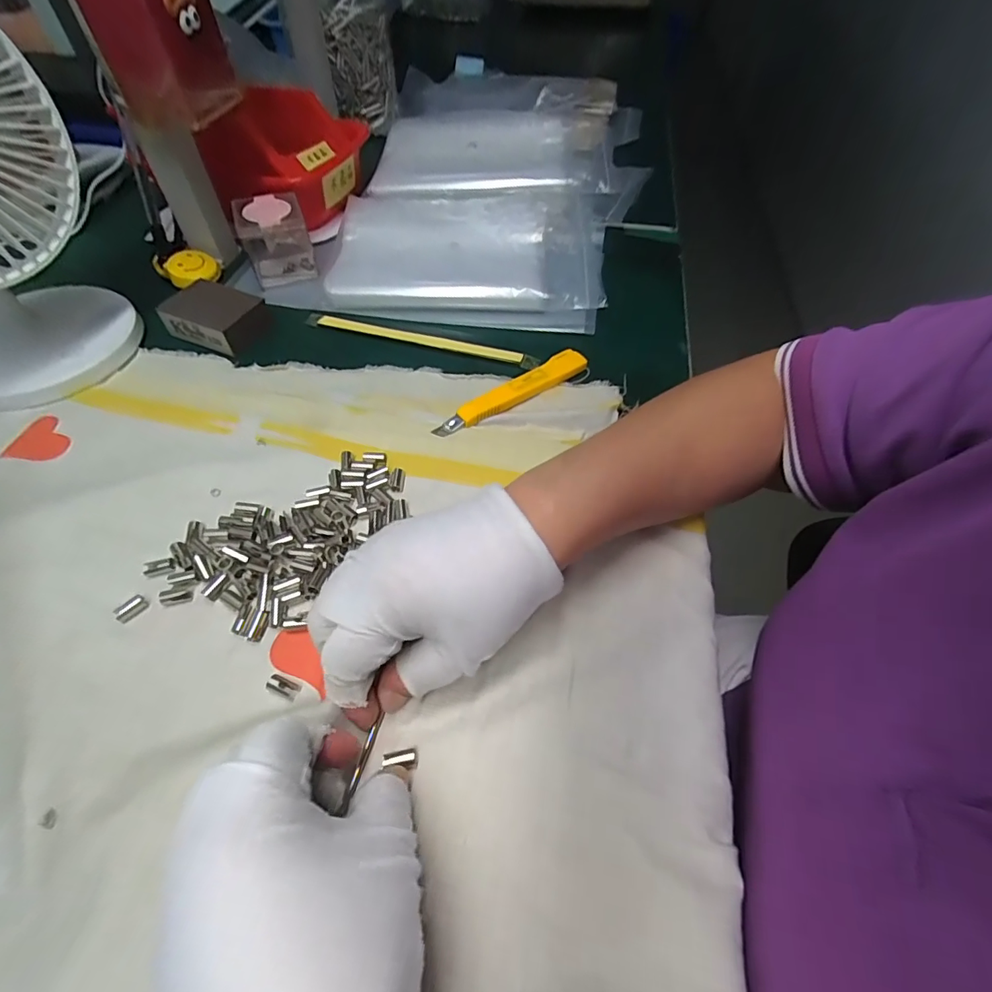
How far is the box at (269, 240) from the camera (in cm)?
43.4
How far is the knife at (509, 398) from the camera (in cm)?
35.8
